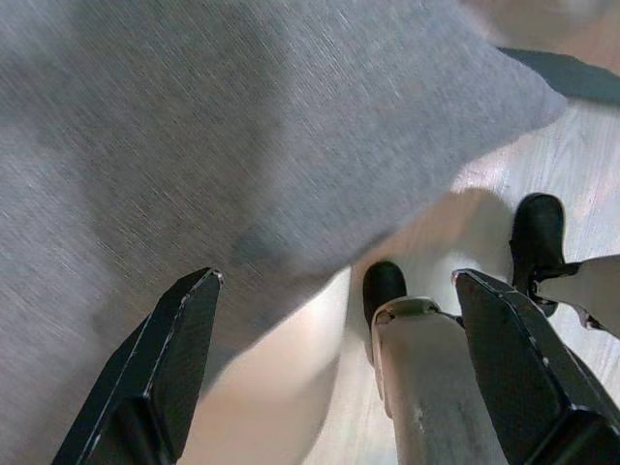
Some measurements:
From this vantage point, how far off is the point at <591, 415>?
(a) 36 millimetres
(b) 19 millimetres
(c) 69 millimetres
(c)
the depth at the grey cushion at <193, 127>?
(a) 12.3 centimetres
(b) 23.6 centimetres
(a)
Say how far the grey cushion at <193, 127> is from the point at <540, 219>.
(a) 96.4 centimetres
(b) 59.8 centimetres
(b)
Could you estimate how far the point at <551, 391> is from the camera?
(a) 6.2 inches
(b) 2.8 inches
(b)
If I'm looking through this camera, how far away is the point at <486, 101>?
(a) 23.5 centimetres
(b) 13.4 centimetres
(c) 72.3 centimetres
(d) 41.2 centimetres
(b)
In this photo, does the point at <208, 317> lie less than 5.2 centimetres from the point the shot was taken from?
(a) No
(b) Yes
(a)
